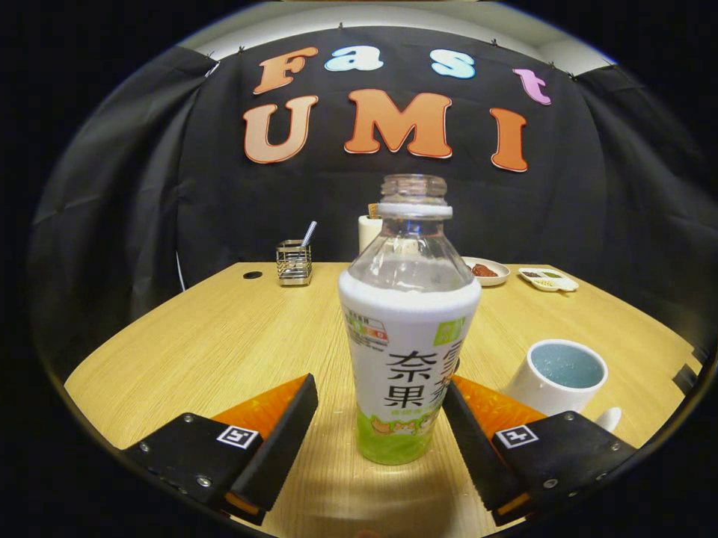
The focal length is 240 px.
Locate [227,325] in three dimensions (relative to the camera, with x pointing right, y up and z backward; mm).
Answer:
(-219, -103, -354)

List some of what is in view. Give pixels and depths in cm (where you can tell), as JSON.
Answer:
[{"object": "sauce tray", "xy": [549, 279], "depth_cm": 48.5}, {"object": "pale container", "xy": [370, 229], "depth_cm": 43.8}, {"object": "wire utensil holder", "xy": [294, 261]}, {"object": "small dish", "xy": [485, 270], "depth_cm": 57.0}, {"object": "cup", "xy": [559, 376], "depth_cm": 13.8}, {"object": "table", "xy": [195, 352], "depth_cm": 27.3}]

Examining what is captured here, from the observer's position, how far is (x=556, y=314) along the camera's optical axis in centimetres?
34.4

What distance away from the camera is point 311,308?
415 mm

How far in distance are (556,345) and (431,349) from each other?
0.481 ft

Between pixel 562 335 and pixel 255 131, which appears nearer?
pixel 562 335

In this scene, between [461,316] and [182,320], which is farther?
[182,320]

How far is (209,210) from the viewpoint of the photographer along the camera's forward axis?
0.750m

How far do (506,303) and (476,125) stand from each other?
0.670m

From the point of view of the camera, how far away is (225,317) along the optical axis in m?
0.379

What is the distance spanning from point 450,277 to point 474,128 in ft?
2.720

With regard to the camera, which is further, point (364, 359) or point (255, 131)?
point (255, 131)

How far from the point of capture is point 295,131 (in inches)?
26.04

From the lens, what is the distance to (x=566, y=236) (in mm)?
685

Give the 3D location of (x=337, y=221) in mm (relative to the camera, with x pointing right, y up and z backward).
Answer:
(-67, 167, -740)

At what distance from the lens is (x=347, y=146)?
66.9cm

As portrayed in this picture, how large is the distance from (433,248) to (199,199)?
948mm

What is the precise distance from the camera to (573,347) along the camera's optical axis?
132 millimetres
